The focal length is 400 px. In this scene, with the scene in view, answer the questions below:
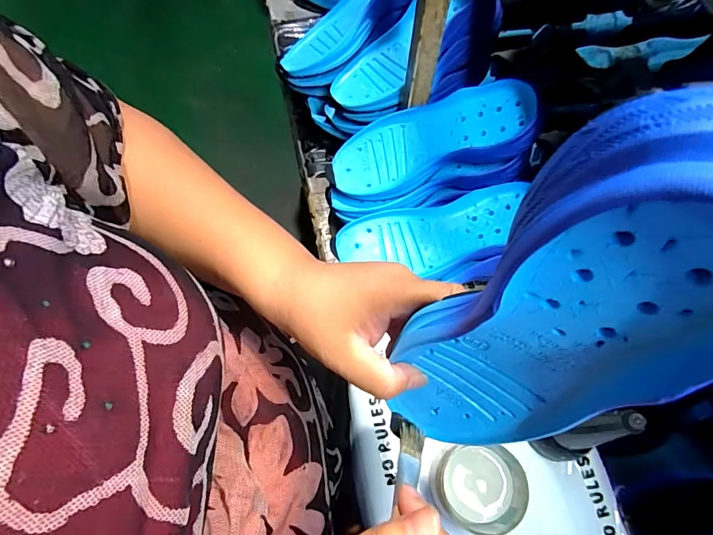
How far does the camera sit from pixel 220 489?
0.770 feet

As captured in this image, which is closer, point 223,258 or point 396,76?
point 223,258

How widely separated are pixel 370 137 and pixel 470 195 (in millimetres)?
143

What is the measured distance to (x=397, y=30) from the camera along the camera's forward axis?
21.09 inches

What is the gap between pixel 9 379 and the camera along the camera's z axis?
0.13 meters

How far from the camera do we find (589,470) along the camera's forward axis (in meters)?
0.41

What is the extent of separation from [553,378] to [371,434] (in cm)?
28.6

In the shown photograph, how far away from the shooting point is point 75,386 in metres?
0.15

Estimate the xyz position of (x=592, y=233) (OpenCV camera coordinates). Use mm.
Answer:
(70, -10, 119)

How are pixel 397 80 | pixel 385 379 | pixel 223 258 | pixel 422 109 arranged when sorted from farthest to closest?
pixel 397 80 > pixel 422 109 > pixel 223 258 > pixel 385 379

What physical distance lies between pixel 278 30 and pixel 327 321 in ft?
2.06

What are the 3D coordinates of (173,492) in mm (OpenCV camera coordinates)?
(-81, 101, 175)

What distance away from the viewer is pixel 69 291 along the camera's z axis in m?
0.16

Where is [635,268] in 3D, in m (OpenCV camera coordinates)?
(0.085, 0.001, 0.122)

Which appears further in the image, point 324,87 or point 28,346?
point 324,87

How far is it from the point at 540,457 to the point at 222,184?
0.41 meters

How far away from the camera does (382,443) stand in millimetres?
421

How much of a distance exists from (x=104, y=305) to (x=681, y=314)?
214mm

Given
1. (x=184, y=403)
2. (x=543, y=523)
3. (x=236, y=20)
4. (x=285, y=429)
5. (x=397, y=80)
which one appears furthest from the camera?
(x=236, y=20)

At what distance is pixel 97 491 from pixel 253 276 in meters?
0.14

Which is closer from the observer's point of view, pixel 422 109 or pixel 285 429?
pixel 285 429

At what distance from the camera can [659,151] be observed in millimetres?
88

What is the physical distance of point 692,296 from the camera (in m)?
0.12
